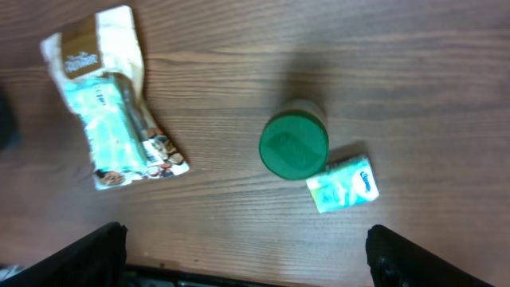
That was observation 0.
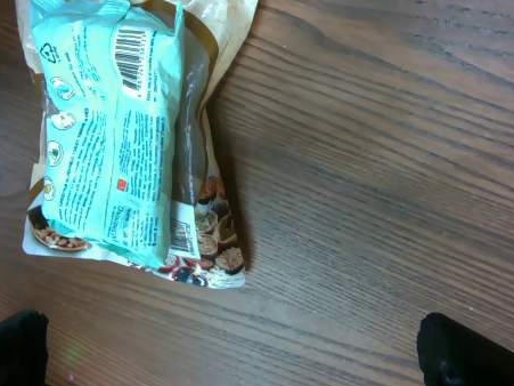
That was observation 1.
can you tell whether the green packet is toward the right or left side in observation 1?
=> Left.
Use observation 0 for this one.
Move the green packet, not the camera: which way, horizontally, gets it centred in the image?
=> Left.
